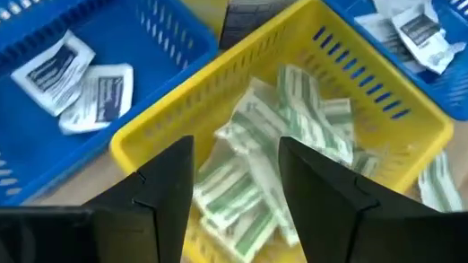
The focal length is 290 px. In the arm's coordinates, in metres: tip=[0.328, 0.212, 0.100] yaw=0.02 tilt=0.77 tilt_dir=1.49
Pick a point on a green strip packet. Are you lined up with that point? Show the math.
Green strip packet: at (243, 239)
Where the gripper would land if lowered straight down: (220, 181)
Error right in the picture ≈ 0.012 m
Error up in the picture ≈ -0.030 m
Picture right, in the arm's axes = (cos(yaw), sin(yaw)) = (cos(0.02), sin(0.02)) = (1.000, 0.020)
Picture up, in the arm's axes = (-sin(yaw), cos(yaw)) = (-0.020, 1.000)
Move = error right × picture right + error up × picture up = 0.012 × (1.000, 0.020) + (-0.030) × (-0.020, 1.000) = (0.013, -0.030) m
Target = tip + move = (0.328, 0.212) + (0.013, -0.030) = (0.341, 0.182) m
Distance to move = √(0.013² + (-0.030)²) = 0.033 m
Lined up (within 0.02 m)? 0.033 ≥ 0.02, so no
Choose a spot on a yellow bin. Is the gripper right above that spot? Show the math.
Yellow bin: at (307, 39)
Where the gripper would land if lowered straight down: (220, 181)
Error right in the picture ≈ 0.061 m
Error up in the picture ≈ 0.095 m
Picture right, in the arm's axes = (cos(yaw), sin(yaw)) = (cos(0.02), sin(0.02)) = (1.000, 0.020)
Picture up, in the arm's axes = (-sin(yaw), cos(yaw)) = (-0.020, 1.000)
Move = error right × picture right + error up × picture up = 0.061 × (1.000, 0.020) + 0.095 × (-0.020, 1.000) = (0.059, 0.096) m
Target = tip + move = (0.328, 0.212) + (0.059, 0.096) = (0.387, 0.308) m
Distance to move = √(0.059² + 0.096²) = 0.113 m
Lined up (within 0.02 m)? 0.113 ≥ 0.02, so no
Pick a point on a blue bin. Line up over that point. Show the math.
Blue bin: at (2, 154)
Where the gripper would land if lowered straight down: (220, 181)
Error right in the picture ≈ -0.137 m
Error up in the picture ≈ 0.019 m
Picture right, in the arm's axes = (cos(yaw), sin(yaw)) = (cos(0.02), sin(0.02)) = (1.000, 0.020)
Picture up, in the arm's axes = (-sin(yaw), cos(yaw)) = (-0.020, 1.000)
Move = error right × picture right + error up × picture up = -0.137 × (1.000, 0.020) + 0.019 × (-0.020, 1.000) = (-0.137, 0.016) m
Target = tip + move = (0.328, 0.212) + (-0.137, 0.016) = (0.191, 0.228) m
Distance to move = √((-0.137)² + 0.016²) = 0.138 m
Already lined up (within 0.02 m)? 0.138 ≥ 0.02, so no
